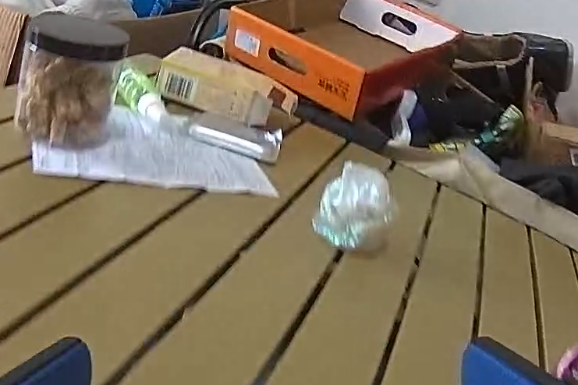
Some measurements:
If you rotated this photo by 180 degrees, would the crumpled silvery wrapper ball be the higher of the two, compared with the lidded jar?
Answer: yes
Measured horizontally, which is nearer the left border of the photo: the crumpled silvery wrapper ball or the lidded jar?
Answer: the lidded jar
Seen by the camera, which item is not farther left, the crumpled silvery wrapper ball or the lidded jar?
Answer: the crumpled silvery wrapper ball
